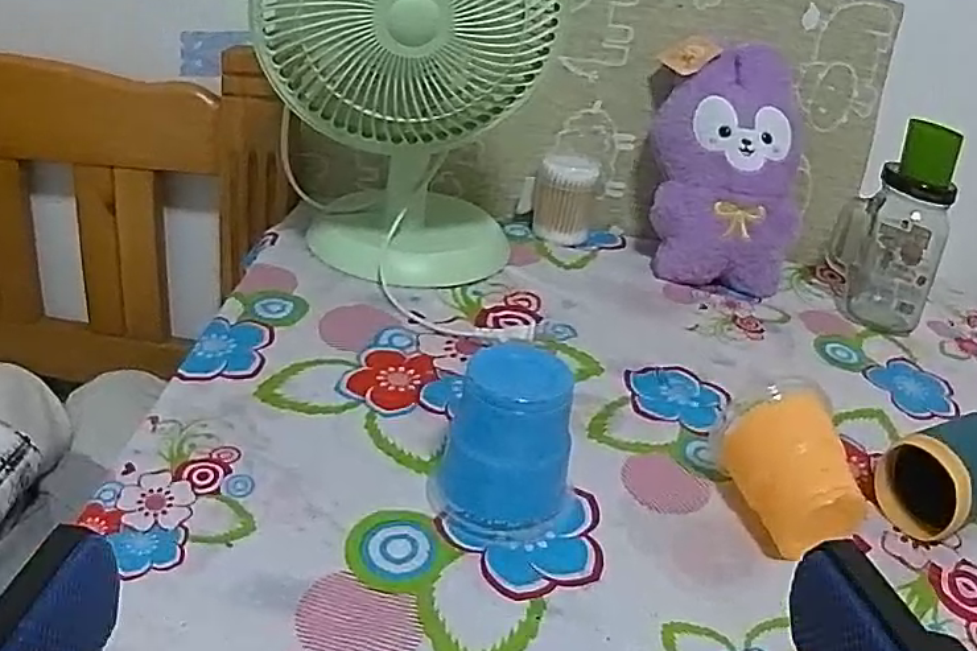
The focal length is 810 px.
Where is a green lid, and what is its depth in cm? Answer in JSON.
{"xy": [932, 151], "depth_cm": 59.4}
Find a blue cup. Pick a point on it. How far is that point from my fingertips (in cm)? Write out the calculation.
Where the fingertips would meet: pixel (447, 511), depth ≈ 13.1 cm
Blue cup: pixel (503, 441), depth ≈ 38.0 cm
Forward = object depth − fingertip depth = 38.0 − 13.1 = 24.9 cm
Right of the fingertips ≈ 2.6 cm
Down from the fingertips ≈ 3.2 cm
Distance = √(forward² + right² + down²) = √(24.9² + 2.6² + 3.2²) = 25.2 cm
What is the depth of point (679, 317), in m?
0.643
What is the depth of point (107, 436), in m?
0.682
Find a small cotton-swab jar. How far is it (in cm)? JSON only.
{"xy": [563, 197], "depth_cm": 74.0}
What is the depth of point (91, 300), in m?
0.839
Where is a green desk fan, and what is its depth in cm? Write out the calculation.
Position in the image: (407, 64)
Edges: (251, 32), (527, 98)
Span in the image = √((527 − 251)² + (98 − 32)²) = 284 px
Real span ≈ 20.1 cm
Distance from the camera = focal length × real span / span in the image = 810 × 20.1 / 284 = 57.3 cm
